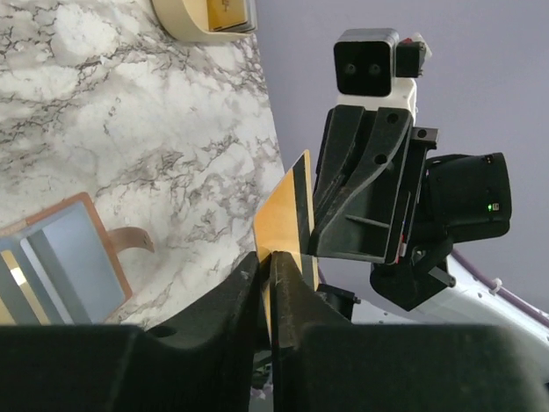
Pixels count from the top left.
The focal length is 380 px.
<question>Looking at this photo, what's the depth of the spot at pixel (x=347, y=276)?</question>
<answer>About 0.797 m</answer>
<question>So how far away from us is the spot at pixel (x=104, y=119) in this picture?</question>
<answer>About 0.348 m</answer>
<question>Would you say the spot at pixel (x=399, y=173) sits under 0.1 m away from the camera? True or false?</question>
<answer>False</answer>
<question>Is the spot at pixel (x=208, y=28) less than 1 m away from where the picture was taken? True or false?</question>
<answer>True</answer>
